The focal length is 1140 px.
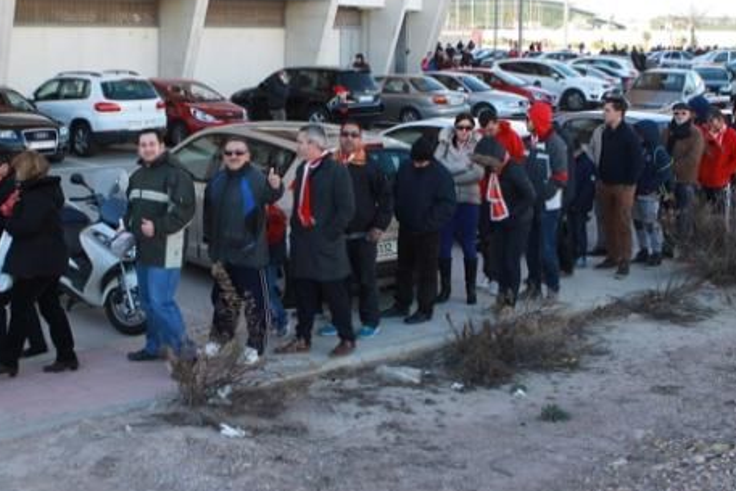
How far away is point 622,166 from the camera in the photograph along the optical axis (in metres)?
11.2

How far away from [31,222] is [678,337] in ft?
17.8

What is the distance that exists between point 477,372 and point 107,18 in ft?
90.5

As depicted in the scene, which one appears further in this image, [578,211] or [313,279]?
[578,211]

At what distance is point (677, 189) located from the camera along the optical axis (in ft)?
40.7

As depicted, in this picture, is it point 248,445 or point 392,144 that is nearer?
point 248,445

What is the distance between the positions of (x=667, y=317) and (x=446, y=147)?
2.44m

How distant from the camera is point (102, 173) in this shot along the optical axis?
9426 millimetres

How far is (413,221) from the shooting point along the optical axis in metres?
9.15

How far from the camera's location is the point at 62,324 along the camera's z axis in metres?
7.76

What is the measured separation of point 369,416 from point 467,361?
114 cm

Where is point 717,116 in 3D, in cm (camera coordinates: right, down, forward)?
(371, -139, 1251)

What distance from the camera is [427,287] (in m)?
9.47

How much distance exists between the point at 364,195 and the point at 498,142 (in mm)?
1644

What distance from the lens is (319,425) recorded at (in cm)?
722

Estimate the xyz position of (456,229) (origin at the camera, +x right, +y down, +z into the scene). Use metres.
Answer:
(0.77, -0.15, 10.19)

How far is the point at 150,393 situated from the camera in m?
7.45

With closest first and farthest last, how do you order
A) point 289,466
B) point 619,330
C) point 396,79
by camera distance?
1. point 289,466
2. point 619,330
3. point 396,79

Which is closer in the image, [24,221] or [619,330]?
[24,221]

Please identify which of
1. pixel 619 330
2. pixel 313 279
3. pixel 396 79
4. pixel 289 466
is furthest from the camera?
pixel 396 79

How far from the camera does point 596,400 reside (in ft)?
26.2

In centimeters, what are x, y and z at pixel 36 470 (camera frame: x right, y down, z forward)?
(-183, 124, 624)

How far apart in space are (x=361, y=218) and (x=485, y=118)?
77.4 inches
